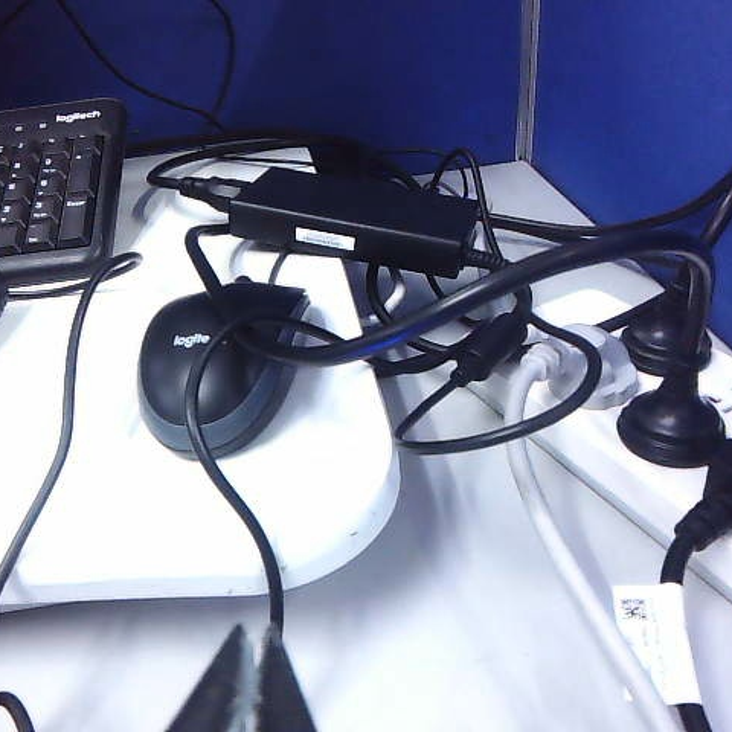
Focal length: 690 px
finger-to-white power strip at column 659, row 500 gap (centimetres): 21
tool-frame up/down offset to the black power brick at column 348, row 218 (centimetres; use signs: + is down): 4
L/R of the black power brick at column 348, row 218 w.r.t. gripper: right
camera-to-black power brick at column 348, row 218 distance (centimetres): 37
